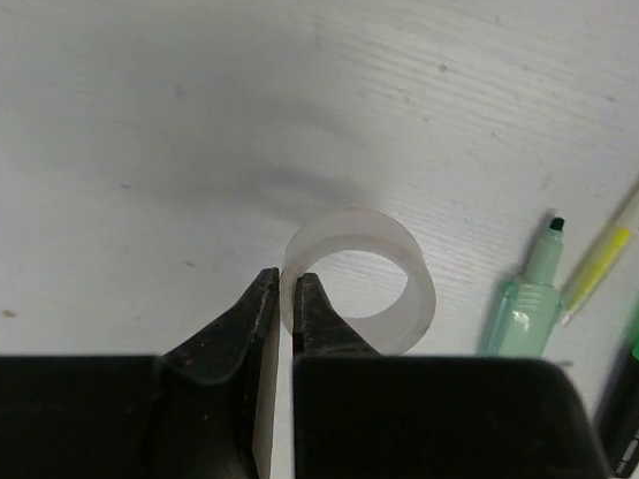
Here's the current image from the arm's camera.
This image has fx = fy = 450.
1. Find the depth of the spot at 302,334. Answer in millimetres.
92
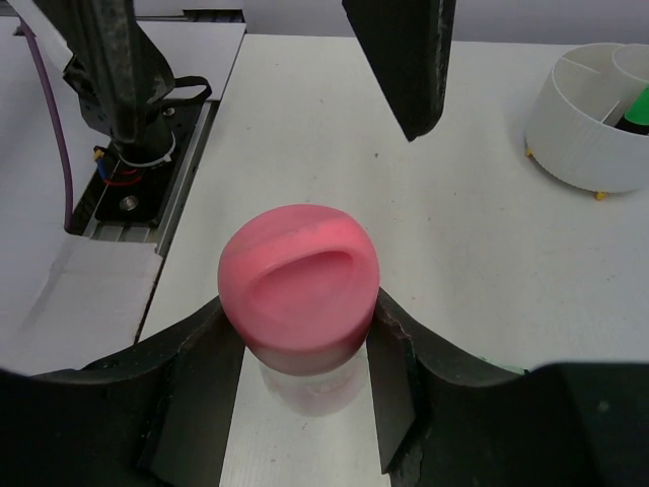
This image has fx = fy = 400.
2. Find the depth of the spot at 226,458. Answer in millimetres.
301
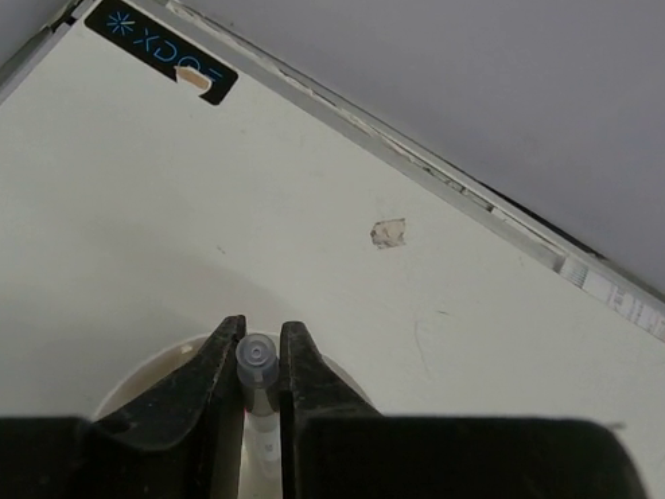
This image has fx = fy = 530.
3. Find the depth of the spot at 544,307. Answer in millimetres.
417
